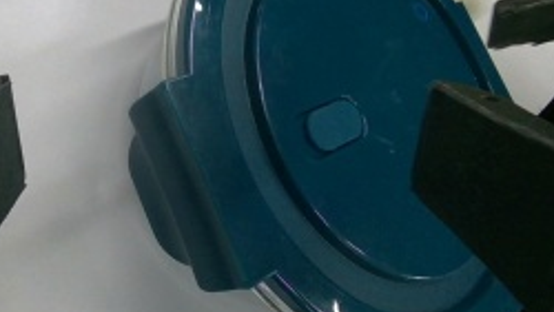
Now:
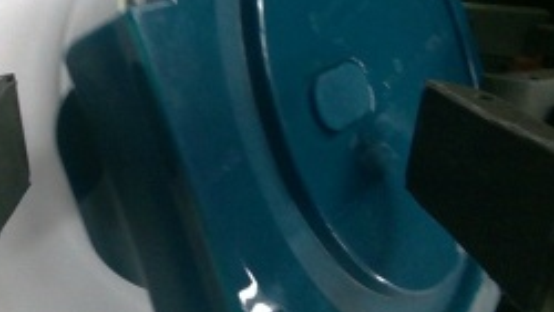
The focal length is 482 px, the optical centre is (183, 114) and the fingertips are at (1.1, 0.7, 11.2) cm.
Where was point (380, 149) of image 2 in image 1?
[375, 164]
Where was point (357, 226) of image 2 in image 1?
[353, 221]
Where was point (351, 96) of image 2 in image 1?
[343, 124]
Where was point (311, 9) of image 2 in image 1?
[304, 64]
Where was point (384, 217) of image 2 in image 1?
[380, 216]
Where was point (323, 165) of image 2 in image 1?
[318, 176]
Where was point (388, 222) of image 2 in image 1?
[385, 220]
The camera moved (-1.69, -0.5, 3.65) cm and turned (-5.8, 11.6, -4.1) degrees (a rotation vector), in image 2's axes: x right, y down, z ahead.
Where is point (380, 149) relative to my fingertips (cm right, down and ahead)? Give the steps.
In image 1: (375, 164)
Lens distortion: small
With the camera's turn undone = (375, 164) rotated by (5.8, -11.6, 4.1) degrees = (266, 123)
Disparity in x = 266 - 380 = -114 px
Pixels from centre = 266 - 183 = 83 px
Depth = (focal length * move right - pixels from centre * move ahead) / disparity = (482 * (-1.69) - 83 * 3.65) / (-114) = (-814.58 - 302.95) / (-114) = -1117.53 / (-114) = 9.8 cm
Right of the camera = (x - centre x) * depth / focal length = (380 - 183) * 9.8 / 482 = 4.0 cm
Down from the camera = (y - centre y) * depth / focal length = (149 - 114) * 9.8 / 482 = 0.7 cm
From the fingertips = (right, down, depth) - fingertips = (4.0, 0.7, 9.8) - (1.1, 0.7, 11.2) = (2.9, 0.0, -1.4) cm
Between the fingers? maybe
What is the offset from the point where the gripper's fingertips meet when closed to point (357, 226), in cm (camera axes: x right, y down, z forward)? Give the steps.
In image 1: (353, 221)
Lens distortion: small
With the camera's turn undone = (353, 221) rotated by (5.8, -11.6, 4.1) degrees = (242, 175)
Disparity in x = 242 - 357 = -115 px
Pixels from centre = 242 - 183 = 59 px
Depth = (focal length * move right - pixels from centre * move ahead) / disparity = (482 * (-1.69) - 59 * 3.65) / (-115) = (-814.58 - 215.35) / (-115) = -1029.93 / (-115) = 9.0 cm
Right of the camera = (x - centre x) * depth / focal length = (357 - 183) * 9.0 / 482 = 3.2 cm
Down from the camera = (y - centre y) * depth / focal length = (226 - 114) * 9.0 / 482 = 2.1 cm
From the fingertips = (right, down, depth) - fingertips = (3.2, 2.1, 9.0) - (1.1, 0.7, 11.2) = (2.1, 1.4, -2.2) cm
Between the fingers? maybe
